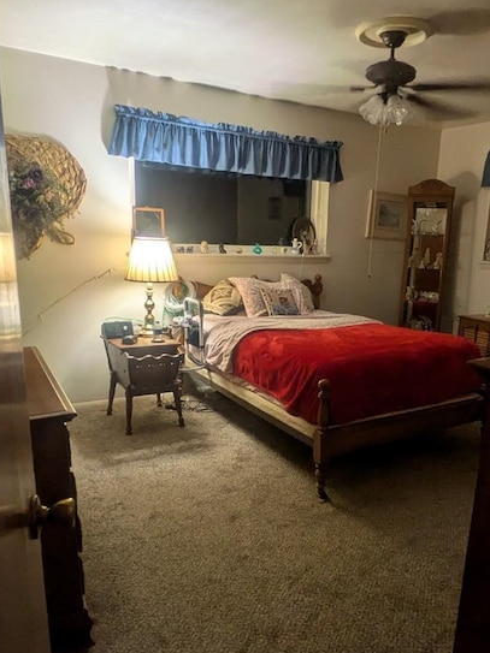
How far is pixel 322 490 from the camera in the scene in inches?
103

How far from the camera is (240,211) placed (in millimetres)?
4659

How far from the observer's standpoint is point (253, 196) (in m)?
4.71

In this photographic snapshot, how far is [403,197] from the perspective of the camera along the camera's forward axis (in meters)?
5.19

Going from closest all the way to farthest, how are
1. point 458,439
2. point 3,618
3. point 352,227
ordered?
1. point 3,618
2. point 458,439
3. point 352,227

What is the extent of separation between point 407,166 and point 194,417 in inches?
131

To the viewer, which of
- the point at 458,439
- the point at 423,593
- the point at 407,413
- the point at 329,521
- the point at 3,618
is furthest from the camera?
the point at 458,439

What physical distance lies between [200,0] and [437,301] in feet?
11.3

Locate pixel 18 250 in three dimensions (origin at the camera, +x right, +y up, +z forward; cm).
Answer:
(-155, 51, 379)

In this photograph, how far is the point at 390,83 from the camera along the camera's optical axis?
282 centimetres

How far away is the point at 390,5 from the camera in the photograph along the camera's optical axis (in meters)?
2.55

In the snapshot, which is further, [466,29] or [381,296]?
[381,296]

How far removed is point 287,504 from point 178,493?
58 centimetres

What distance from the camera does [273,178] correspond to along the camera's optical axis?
15.5ft

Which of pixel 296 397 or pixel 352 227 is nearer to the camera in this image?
pixel 296 397

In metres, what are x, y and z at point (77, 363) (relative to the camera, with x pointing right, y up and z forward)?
(-1.27, -0.30, 4.09)

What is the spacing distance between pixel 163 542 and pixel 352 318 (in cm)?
238

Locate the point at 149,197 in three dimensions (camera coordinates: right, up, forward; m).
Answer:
(-0.75, 1.02, 4.31)

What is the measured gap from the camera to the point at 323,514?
250 cm

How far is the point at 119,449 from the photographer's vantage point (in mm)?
3266

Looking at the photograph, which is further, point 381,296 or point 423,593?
point 381,296

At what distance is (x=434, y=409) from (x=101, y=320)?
8.45 ft

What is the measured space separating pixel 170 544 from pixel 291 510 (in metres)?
0.62
